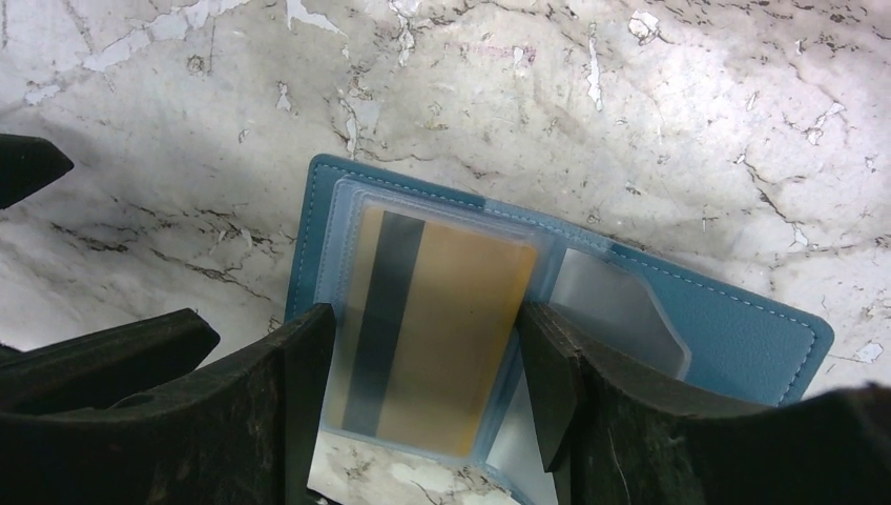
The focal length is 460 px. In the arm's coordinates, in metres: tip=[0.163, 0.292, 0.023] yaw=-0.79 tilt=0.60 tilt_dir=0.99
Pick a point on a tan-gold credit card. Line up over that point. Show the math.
Tan-gold credit card: pixel (440, 276)
Going straight down, the gripper lands at: (429, 308)
Offset right in the image ≈ 0.004 m
Offset up in the image ≈ 0.011 m
Image right, in the arm's axes = (cos(yaw), sin(yaw)) = (cos(-0.79), sin(-0.79)) = (0.704, -0.710)
Image up, in the arm's axes = (-sin(yaw), cos(yaw)) = (0.710, 0.704)
Move = offset right * image right + offset up * image up = 0.004 * (0.704, -0.710) + 0.011 * (0.710, 0.704) = (0.011, 0.005) m
New position = tip + move = (0.163, 0.292) + (0.011, 0.005) = (0.174, 0.297) m
Length of the move = sqrt(0.011^2 + 0.005^2) = 0.012 m
Lined up already (within 0.02 m)? 0.012 < 0.02, so yes
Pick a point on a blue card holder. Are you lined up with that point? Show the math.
Blue card holder: pixel (741, 344)
Going straight down, the gripper lands at: (429, 308)
Offset right in the image ≈ 0.103 m
Offset up in the image ≈ -0.010 m
Image right, in the arm's axes = (cos(yaw), sin(yaw)) = (cos(-0.79), sin(-0.79)) = (0.704, -0.710)
Image up, in the arm's axes = (-sin(yaw), cos(yaw)) = (0.710, 0.704)
Move = offset right * image right + offset up * image up = 0.103 * (0.704, -0.710) + (-0.010) * (0.710, 0.704) = (0.065, -0.080) m
New position = tip + move = (0.163, 0.292) + (0.065, -0.080) = (0.228, 0.212) m
Length of the move = sqrt(0.065^2 + (-0.080)^2) = 0.103 m
Lined up (within 0.02 m)? 0.103 >= 0.02, so no
